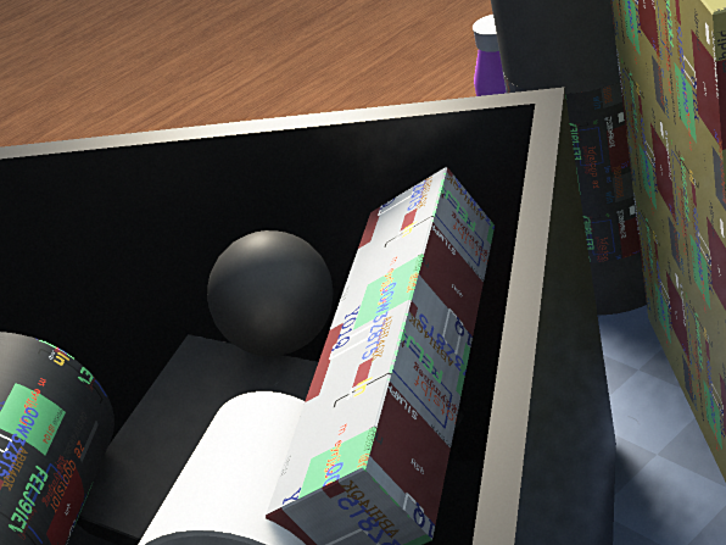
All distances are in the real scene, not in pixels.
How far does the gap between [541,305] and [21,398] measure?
0.225m

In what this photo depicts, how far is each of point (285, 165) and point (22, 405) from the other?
0.558ft

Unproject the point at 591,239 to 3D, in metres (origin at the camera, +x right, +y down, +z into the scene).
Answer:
(0.135, -0.019, 0.784)

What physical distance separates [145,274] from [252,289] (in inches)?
5.27

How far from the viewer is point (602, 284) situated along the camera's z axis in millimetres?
802

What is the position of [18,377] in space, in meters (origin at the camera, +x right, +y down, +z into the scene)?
(-0.145, 0.044, 0.564)

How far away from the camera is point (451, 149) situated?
61.6 centimetres

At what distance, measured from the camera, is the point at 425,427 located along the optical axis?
0.477 m

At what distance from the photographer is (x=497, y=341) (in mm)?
679

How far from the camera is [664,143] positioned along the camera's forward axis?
25.01 inches

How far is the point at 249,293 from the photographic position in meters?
0.577

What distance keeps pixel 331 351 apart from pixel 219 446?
63mm

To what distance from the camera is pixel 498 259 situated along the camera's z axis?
2.127 feet

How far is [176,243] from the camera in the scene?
0.677 m
